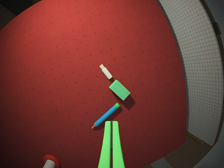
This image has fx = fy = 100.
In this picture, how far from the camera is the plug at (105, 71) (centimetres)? The camera is 31.8 centimetres from the plug at (105, 71).
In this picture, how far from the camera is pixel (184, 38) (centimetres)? Close to 38.7 centimetres.
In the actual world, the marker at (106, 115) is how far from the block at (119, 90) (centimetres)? They're about 10.0 centimetres apart.
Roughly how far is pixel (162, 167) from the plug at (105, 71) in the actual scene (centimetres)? About 186.8 centimetres.
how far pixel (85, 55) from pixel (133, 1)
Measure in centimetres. Roughly 33.2 centimetres.
